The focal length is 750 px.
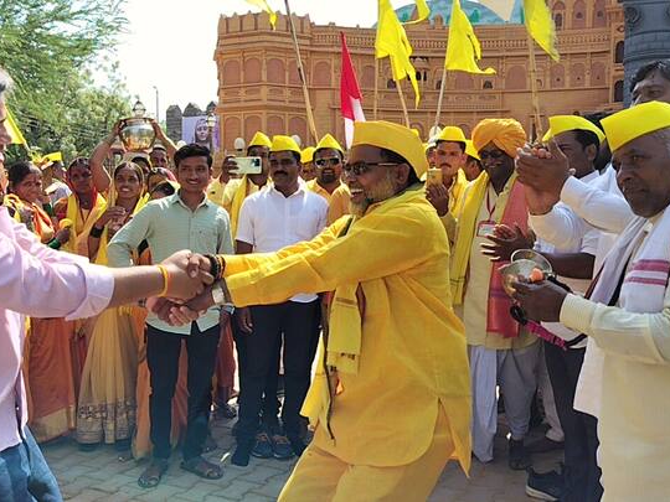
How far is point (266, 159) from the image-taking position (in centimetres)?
756

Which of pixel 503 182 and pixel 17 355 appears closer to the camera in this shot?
pixel 17 355

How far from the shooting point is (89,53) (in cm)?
1467

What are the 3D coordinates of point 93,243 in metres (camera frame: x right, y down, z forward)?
(-1.94, -0.06, 5.90)

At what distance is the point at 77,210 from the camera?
247 inches

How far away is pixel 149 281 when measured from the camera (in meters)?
2.50

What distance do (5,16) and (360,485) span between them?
13.0 meters

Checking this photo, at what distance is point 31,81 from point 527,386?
37.9 feet

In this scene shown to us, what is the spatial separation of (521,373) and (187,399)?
8.19ft

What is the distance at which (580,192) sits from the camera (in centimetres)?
335

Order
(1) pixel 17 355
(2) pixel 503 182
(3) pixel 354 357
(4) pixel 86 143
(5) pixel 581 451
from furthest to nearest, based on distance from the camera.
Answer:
(4) pixel 86 143 > (2) pixel 503 182 > (5) pixel 581 451 > (3) pixel 354 357 > (1) pixel 17 355

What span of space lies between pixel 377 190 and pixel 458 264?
7.67 feet

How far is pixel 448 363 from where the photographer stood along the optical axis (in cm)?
326

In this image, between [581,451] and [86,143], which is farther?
[86,143]

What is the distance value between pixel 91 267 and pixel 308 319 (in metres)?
3.67

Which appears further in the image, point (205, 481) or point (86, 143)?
point (86, 143)

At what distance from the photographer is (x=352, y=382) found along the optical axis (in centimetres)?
326

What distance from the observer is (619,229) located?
340 centimetres

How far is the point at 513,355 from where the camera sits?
18.2ft

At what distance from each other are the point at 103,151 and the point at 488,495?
418cm

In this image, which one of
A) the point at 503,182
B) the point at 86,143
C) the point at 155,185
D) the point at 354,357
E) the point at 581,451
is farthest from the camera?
the point at 86,143

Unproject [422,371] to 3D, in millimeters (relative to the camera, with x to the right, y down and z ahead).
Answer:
(372, 513, 3203)

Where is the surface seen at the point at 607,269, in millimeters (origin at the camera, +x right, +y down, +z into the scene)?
(1032, 71, 2889)
